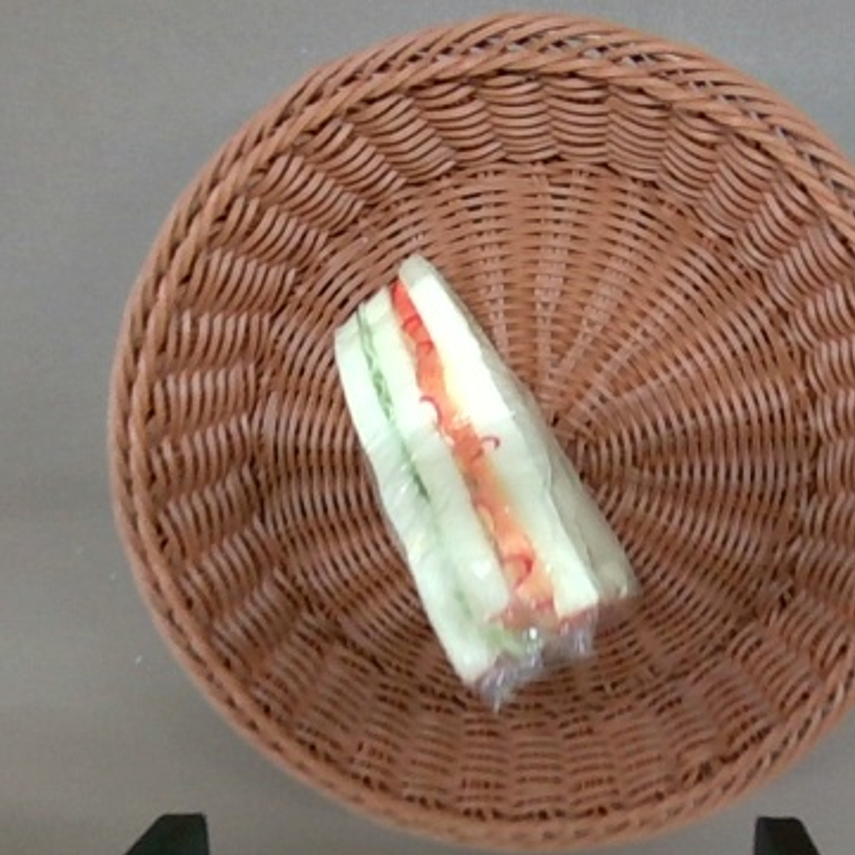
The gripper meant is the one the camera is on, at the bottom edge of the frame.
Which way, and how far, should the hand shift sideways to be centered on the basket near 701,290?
67 mm to the right, roughly.
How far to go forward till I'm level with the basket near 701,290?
The basket near 701,290 is 202 mm ahead.
